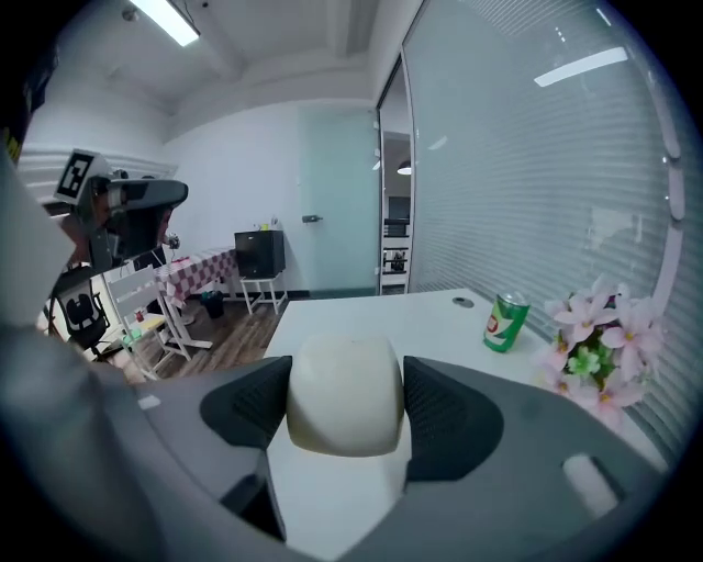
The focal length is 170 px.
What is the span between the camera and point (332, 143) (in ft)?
5.068

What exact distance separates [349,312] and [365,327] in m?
0.075

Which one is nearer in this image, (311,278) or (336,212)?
(336,212)

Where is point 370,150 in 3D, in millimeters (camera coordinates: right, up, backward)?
(213, 1440, -1608)

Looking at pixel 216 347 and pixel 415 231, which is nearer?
pixel 415 231

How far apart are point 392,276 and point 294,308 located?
2.353 meters

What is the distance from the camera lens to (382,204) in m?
1.826

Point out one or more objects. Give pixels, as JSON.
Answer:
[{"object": "can", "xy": [505, 322]}, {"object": "flowers", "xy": [599, 341]}]

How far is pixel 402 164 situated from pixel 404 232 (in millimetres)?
950

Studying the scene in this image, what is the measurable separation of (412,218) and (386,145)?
1.528 metres

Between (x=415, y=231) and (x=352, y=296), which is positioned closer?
(x=415, y=231)

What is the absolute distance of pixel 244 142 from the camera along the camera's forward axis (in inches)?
56.31

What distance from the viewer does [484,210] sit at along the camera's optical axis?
0.457 m

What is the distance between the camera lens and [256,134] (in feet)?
4.649

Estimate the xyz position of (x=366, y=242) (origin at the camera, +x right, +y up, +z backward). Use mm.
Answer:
(173, 430, -1968)

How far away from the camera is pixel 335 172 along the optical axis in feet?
5.476

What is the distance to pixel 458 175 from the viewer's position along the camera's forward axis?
1.801 ft

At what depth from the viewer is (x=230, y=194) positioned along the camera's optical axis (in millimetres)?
1630
